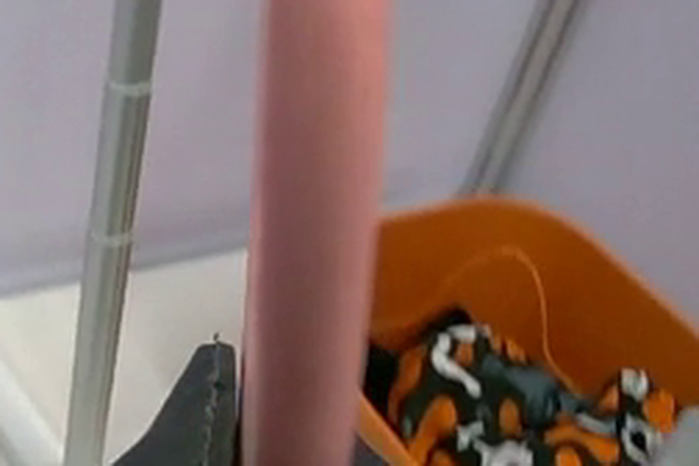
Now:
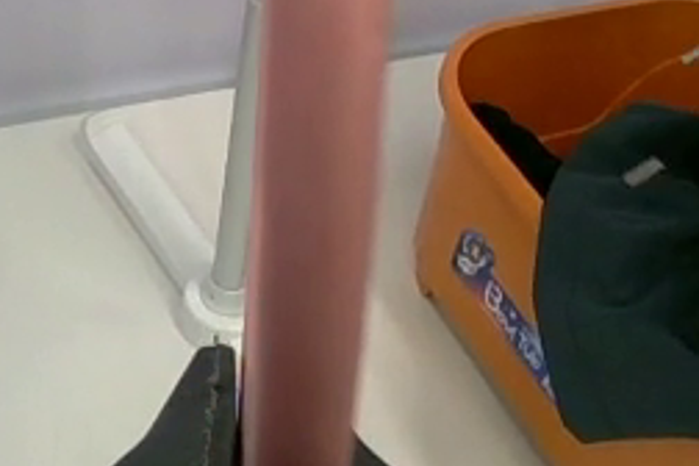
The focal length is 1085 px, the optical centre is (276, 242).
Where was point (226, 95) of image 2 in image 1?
[72, 290]
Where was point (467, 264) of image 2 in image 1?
hidden
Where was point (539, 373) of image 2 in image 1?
out of view
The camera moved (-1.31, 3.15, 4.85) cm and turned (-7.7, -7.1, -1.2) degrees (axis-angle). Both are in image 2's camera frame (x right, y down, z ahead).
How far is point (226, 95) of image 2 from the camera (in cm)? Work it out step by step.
In image 1: (72, 290)
Lens distortion: small
Corrected for the turn = (72, 290) rotated by (7.7, 7.1, 1.2) degrees = (209, 141)
Parallax in y = 141 - 95 = 46 px
Pixels from centre = 141 - 242 = -101 px
Depth = (focal length · move down - pixels from centre · move ahead) / parallax = (1085 · 3.15 - (-101) · 4.85) / 46 = (3417.75 - (-489.85)) / 46 = 3907.6 / 46 = 84.9 cm
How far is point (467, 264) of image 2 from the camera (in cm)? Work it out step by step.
In image 1: hidden, so can't triangulate
Depth ≈ 65.4 cm
